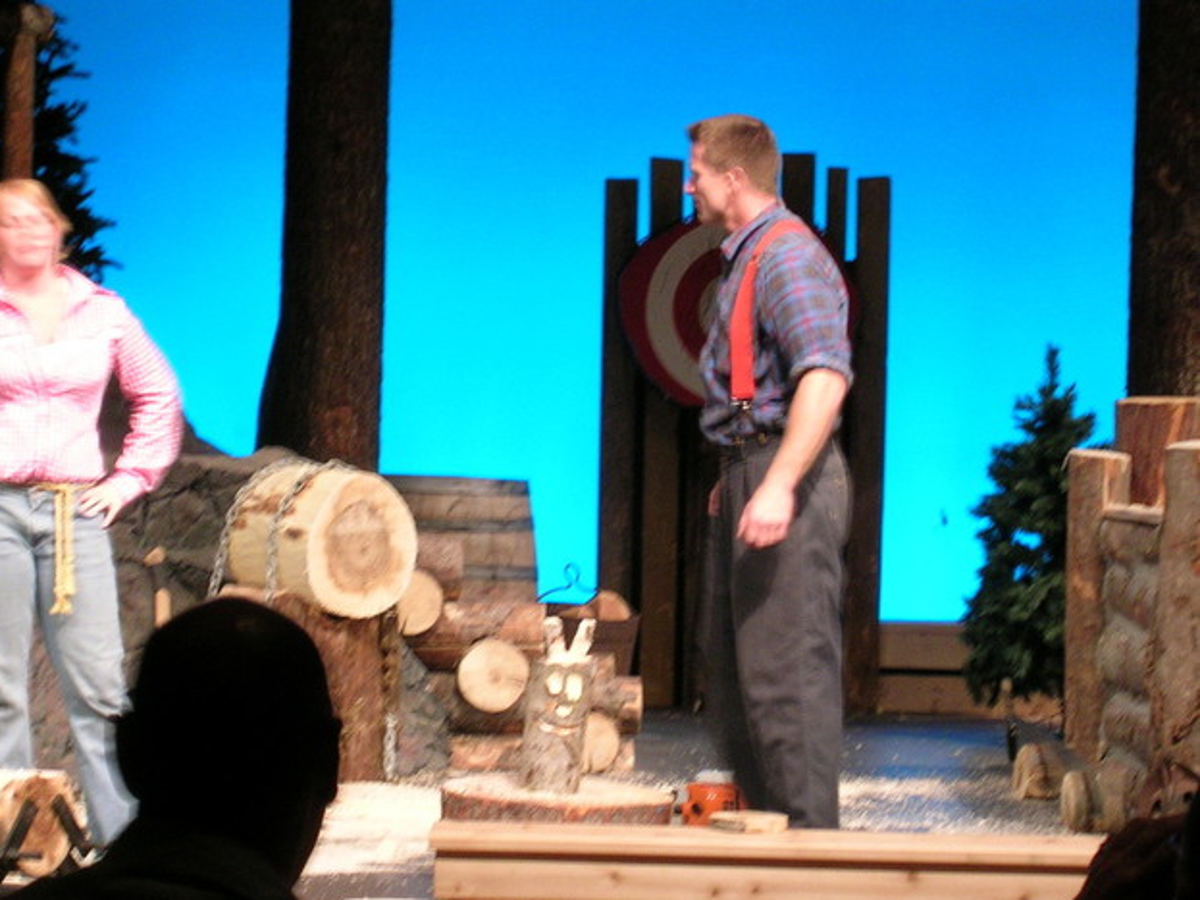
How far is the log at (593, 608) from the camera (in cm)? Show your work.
Edge pixels: (555, 606), (633, 615)
Actual size ~ 23.3 cm
Size in the image = sqrt((633 - 555)**2 + (615 - 606)**2) = 79 px
Focal length ~ 4090 px
Distance from the camera = focal length * actual size / size in the image = 4090 * 23.3 / 79 = 1206.3 cm
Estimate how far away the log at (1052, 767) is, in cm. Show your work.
Edge pixels: (1012, 765), (1083, 765)
Actual size ~ 19.8 cm
Size in the image = 1083 - 1012 = 71 px
Distance from the camera = focal length * actual size / size in the image = 4090 * 19.8 / 71 = 1140.6 cm
